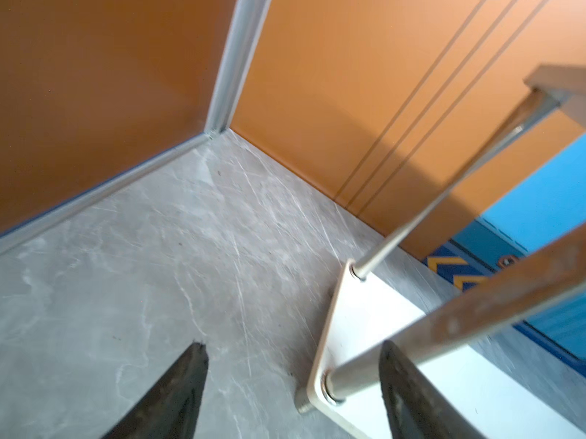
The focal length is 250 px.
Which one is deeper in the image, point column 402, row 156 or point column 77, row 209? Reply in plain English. Point column 402, row 156.
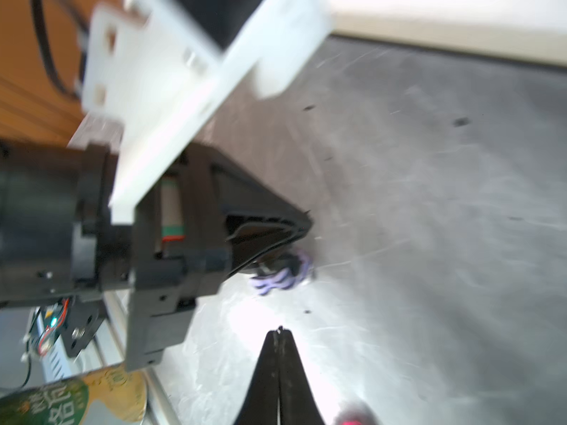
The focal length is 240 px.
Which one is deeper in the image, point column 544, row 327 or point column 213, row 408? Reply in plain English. Point column 213, row 408.
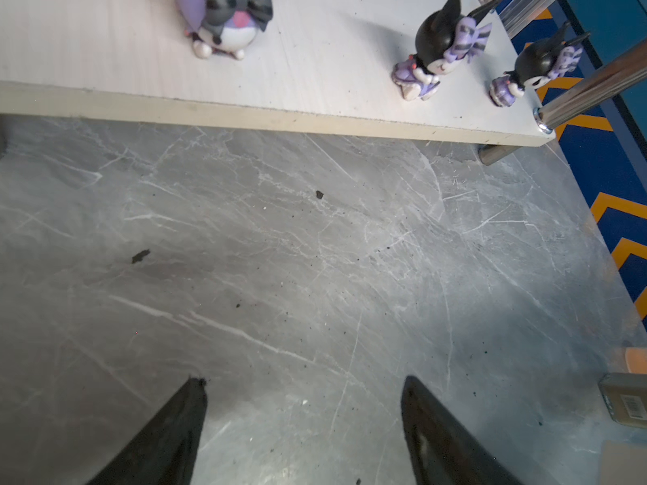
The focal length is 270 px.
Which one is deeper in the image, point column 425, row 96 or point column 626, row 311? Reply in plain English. Point column 626, row 311.
